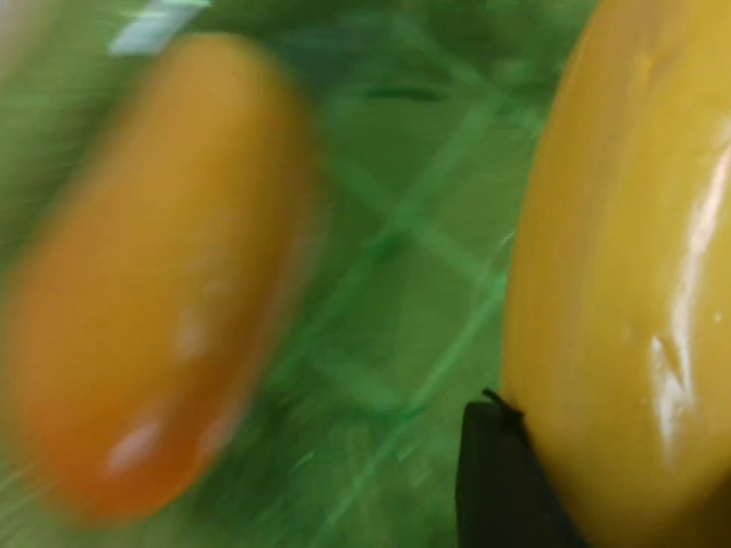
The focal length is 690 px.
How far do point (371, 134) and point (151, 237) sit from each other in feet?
0.322

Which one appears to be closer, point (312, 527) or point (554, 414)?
point (554, 414)

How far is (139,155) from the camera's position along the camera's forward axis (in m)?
0.174

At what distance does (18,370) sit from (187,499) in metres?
0.073

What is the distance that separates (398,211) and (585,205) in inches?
5.39

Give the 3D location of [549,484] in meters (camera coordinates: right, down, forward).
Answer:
(0.025, 0.028, 0.093)

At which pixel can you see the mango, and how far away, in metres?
(145, 282), 0.161 metres

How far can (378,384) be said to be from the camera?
0.722 ft

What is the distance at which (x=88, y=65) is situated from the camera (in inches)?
7.97

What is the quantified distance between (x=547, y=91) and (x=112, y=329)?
0.161 meters

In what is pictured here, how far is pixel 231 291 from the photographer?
16.5 centimetres

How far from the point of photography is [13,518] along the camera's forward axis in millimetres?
205

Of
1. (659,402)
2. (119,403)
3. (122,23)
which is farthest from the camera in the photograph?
(122,23)

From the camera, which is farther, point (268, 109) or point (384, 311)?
point (384, 311)

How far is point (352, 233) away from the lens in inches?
9.05

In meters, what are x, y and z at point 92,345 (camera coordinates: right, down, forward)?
(-0.063, 0.016, 0.156)

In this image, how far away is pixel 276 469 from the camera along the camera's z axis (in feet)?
0.695

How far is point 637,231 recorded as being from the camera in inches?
3.65
